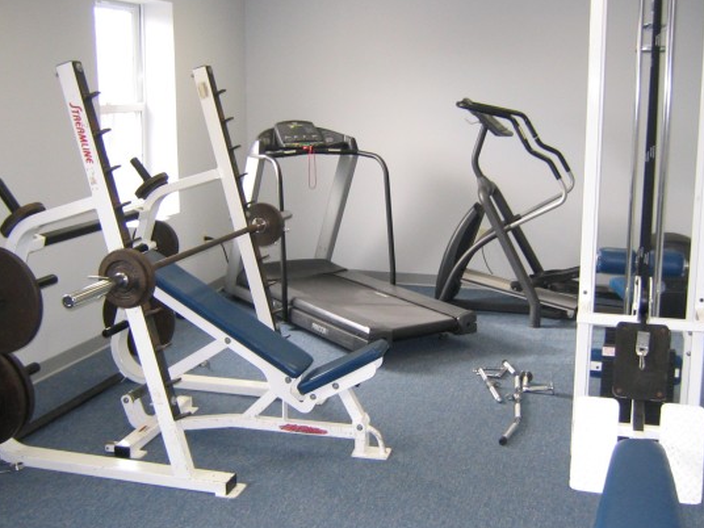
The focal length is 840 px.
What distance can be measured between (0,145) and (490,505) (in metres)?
2.79

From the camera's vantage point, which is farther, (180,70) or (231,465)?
(180,70)

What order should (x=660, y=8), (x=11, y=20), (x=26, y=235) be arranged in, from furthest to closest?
(x=11, y=20) → (x=26, y=235) → (x=660, y=8)

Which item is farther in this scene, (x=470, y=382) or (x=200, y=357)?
(x=470, y=382)

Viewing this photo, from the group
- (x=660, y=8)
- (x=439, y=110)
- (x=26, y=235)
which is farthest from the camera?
(x=439, y=110)

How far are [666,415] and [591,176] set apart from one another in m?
0.90

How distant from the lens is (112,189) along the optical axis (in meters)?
3.01

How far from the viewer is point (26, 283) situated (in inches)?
114

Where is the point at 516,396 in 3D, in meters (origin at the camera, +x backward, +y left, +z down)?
(-4.01, -0.79, 0.63)

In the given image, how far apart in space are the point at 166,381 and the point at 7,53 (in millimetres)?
1942

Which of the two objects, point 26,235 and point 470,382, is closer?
point 26,235

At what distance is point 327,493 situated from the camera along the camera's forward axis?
3.18 meters

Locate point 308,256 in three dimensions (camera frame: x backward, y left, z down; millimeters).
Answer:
(-6791, 357, -59)

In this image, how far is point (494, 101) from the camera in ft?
20.3

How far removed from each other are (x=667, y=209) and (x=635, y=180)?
10.5 feet

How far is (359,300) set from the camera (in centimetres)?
529

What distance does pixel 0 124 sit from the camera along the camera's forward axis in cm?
400

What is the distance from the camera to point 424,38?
6.22m

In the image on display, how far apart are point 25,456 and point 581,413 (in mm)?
2150

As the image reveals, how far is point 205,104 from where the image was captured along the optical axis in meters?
3.66

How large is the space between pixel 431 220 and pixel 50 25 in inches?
126

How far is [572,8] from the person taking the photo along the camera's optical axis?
19.3ft

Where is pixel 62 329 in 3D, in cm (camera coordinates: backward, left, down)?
(-455, 157, 35)
